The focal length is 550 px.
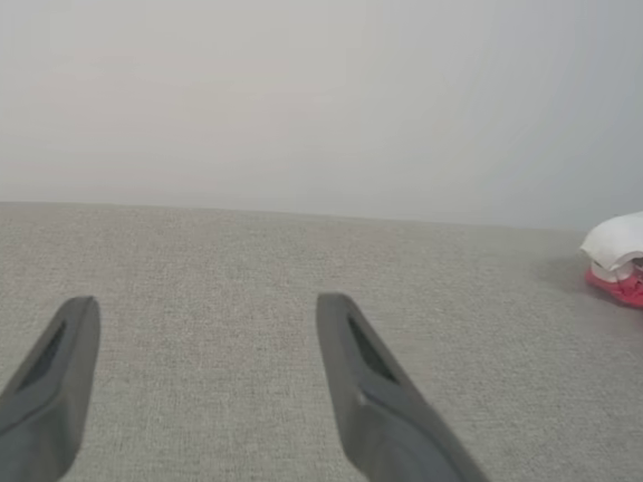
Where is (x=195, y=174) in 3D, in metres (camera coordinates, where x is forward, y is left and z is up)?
(0.668, 0.155, 0.083)

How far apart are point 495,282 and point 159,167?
0.414m

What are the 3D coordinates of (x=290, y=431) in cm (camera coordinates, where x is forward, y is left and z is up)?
(26.8, 1.5, -9.4)

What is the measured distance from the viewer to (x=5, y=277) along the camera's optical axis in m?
0.349

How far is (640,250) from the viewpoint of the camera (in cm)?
39.9

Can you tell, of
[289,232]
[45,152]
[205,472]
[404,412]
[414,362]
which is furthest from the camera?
[45,152]

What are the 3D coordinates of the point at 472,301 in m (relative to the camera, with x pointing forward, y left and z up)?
(0.397, -0.101, -0.042)

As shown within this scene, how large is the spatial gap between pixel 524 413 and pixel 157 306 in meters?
0.218

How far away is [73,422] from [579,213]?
0.800 m

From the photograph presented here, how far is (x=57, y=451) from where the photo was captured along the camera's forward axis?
75mm

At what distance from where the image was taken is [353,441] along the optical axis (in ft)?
0.274

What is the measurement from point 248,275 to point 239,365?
9.6 cm

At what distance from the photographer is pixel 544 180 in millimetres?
753

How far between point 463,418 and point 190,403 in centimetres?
14.1

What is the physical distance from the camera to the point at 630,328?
397 millimetres

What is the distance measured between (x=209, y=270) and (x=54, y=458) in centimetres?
31.4

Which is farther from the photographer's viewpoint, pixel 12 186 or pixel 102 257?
pixel 12 186

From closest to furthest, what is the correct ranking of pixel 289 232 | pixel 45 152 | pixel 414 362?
pixel 414 362
pixel 289 232
pixel 45 152

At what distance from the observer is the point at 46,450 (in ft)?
0.238

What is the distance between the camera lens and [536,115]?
0.711m

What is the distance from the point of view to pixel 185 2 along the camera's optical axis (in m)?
0.577

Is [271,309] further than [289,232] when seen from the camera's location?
No
